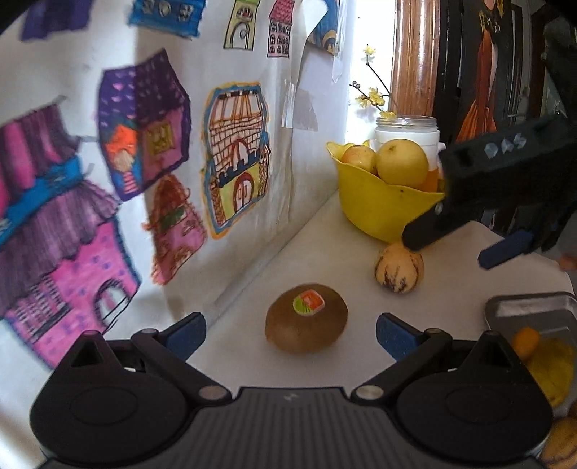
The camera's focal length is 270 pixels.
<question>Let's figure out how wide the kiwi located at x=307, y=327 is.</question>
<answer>6.0 centimetres</answer>
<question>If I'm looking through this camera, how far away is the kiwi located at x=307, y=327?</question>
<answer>18.1 centimetres</answer>
